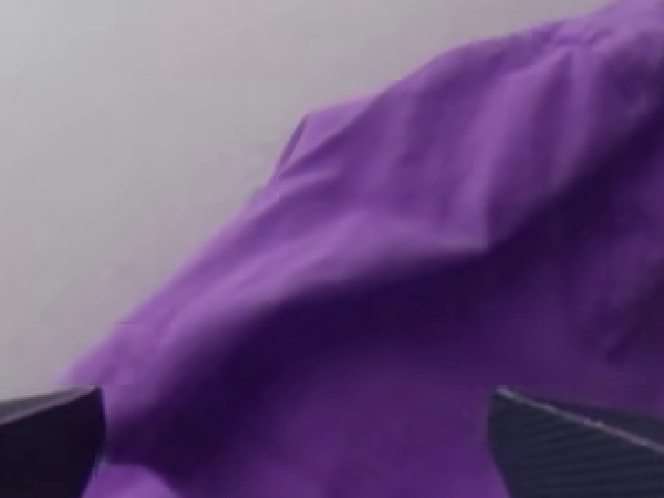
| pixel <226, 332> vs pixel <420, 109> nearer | pixel <226, 332> |
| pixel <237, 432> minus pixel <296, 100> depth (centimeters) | -10.1 |
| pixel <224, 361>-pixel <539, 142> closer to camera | pixel <224, 361> |
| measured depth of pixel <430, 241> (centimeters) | 16.4 |
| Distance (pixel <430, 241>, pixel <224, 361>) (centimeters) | 5.9 |
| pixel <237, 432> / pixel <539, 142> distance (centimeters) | 11.7 |
